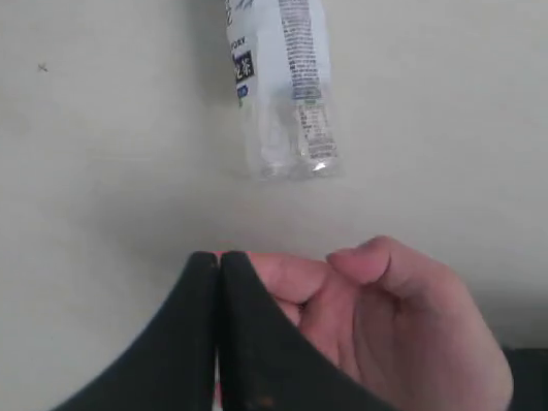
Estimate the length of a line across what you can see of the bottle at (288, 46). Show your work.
Actual size ≈ 6.2 cm
Edge pixels: (231, 53), (327, 42)
Apparent size = √((327 - 231)² + (53 - 42)²) = 97 px
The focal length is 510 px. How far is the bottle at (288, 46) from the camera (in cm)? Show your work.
Distance = focal length · actual size / apparent size = 510 · 6.2 / 97 = 32.6 cm
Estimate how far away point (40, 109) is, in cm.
40.2
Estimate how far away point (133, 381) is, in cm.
6.8
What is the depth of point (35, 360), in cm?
38.7
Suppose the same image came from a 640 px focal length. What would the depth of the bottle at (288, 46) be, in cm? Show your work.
Distance = focal length · actual size / apparent size = 640 · 6.2 / 97 = 40.9 cm
